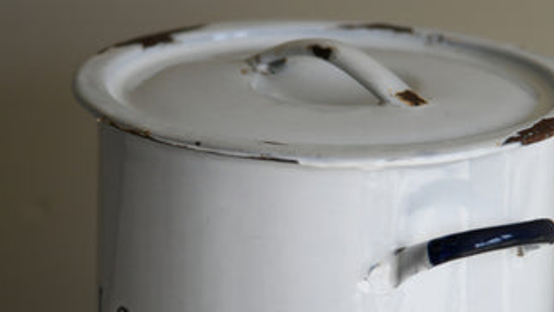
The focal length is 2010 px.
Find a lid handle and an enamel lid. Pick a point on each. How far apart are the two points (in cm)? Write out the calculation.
Lid handle: at (346, 65), depth ≈ 109.5 cm
Enamel lid: at (331, 94), depth ≈ 111.8 cm
Offset across the image ≈ 1.6 cm
Depth offset = 111.8 - 109.5 = 2.3 cm
Total distance = √(offset across the image² + depth offset²) = √(1.6² + 2.3²) = 2.8 cm
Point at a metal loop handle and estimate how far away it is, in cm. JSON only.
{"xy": [461, 249], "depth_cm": 102.5}
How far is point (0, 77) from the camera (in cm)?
144.6
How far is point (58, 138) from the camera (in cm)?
145.9
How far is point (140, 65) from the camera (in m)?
1.17
